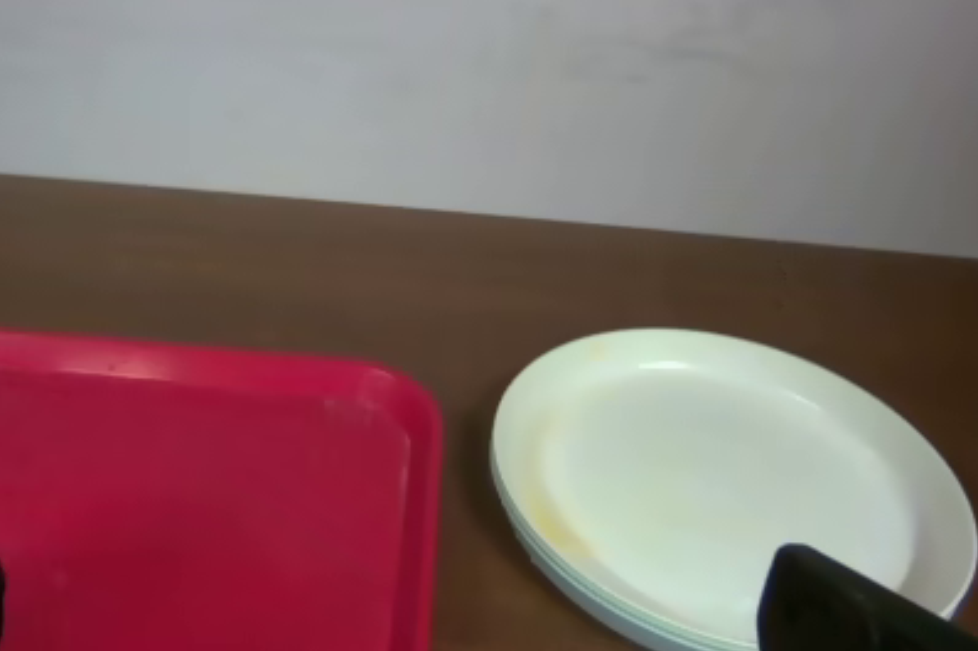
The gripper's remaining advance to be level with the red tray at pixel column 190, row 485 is 210 millimetres.
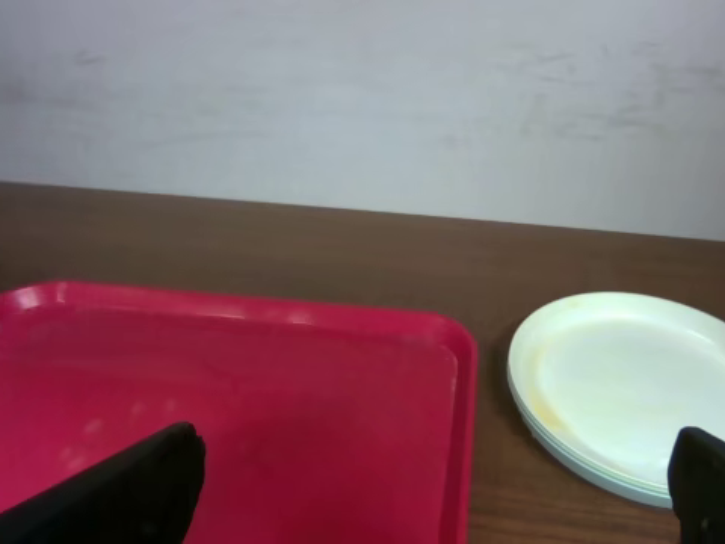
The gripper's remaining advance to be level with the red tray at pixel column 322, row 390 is 209 millimetres.
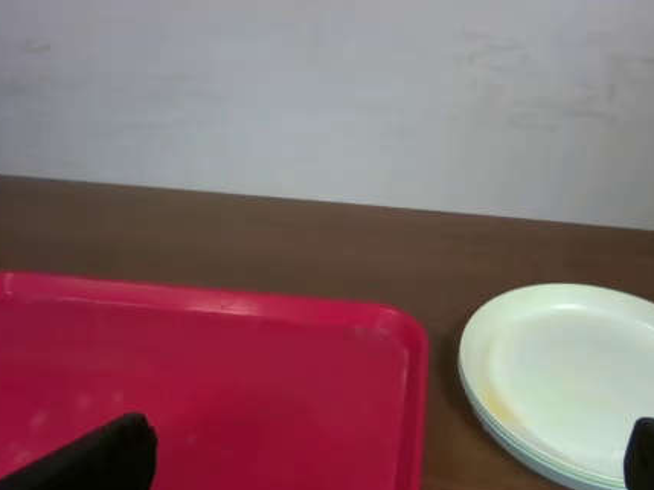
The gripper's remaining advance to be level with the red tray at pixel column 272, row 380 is 210 millimetres.
